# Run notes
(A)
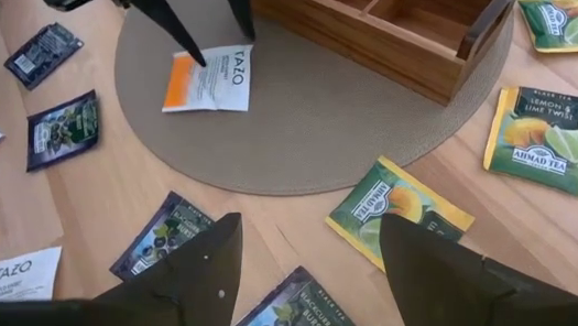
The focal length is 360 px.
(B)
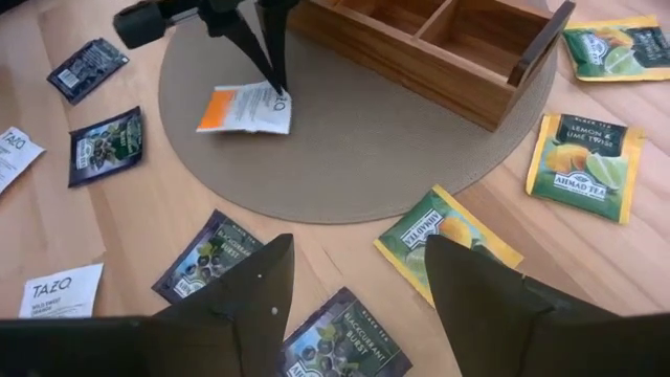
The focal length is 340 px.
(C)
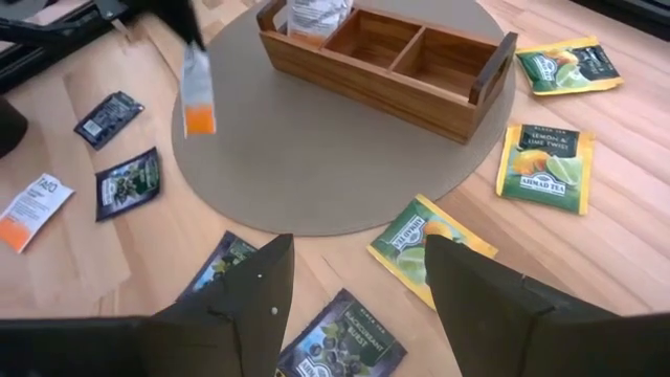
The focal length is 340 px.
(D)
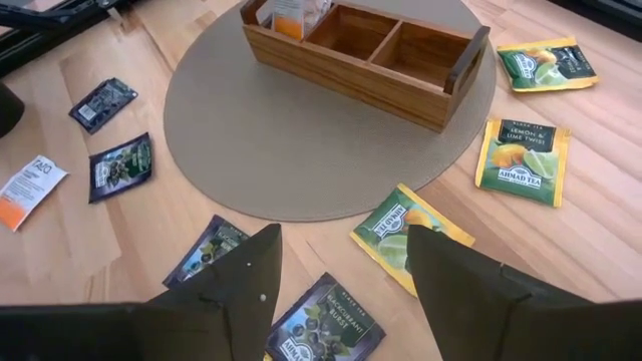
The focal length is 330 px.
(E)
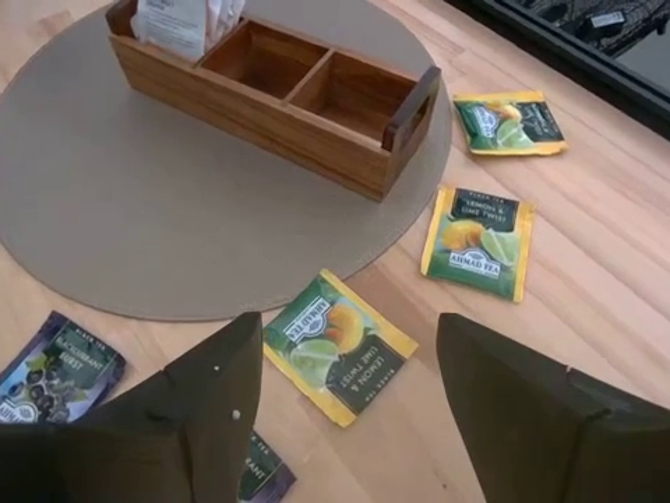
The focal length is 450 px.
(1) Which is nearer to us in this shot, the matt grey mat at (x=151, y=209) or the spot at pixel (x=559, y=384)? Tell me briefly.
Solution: That would be the spot at pixel (x=559, y=384).
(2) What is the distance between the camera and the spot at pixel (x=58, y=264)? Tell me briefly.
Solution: I'd say 29.6 cm.
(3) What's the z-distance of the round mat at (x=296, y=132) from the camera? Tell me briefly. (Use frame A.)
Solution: Depth: 29.2 cm.
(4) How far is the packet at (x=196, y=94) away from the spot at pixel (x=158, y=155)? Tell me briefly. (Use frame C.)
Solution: 12.1 cm or so.
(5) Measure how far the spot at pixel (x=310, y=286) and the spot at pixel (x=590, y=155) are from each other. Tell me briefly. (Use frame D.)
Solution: They're about 25.9 cm apart.
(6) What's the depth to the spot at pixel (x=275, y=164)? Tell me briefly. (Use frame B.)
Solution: 28.5 cm or so.
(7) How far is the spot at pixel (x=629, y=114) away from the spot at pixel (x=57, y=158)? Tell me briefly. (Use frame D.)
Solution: Approximately 59.8 cm.
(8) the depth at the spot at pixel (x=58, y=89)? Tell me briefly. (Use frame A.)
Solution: The camera is 36.4 cm from the spot at pixel (x=58, y=89).
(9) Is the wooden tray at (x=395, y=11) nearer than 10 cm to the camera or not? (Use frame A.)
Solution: nope
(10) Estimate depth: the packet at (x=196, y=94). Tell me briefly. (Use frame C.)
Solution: The depth is 29.4 cm.
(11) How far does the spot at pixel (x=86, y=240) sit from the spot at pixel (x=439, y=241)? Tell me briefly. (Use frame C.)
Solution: ~37.3 cm
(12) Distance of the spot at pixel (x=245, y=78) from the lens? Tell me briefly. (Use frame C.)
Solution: Roughly 40.7 cm.
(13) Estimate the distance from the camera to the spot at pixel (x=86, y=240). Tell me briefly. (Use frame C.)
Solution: Roughly 34.2 cm.
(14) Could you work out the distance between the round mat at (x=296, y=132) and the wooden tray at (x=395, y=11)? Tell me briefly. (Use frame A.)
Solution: Estimated: 13.5 cm.
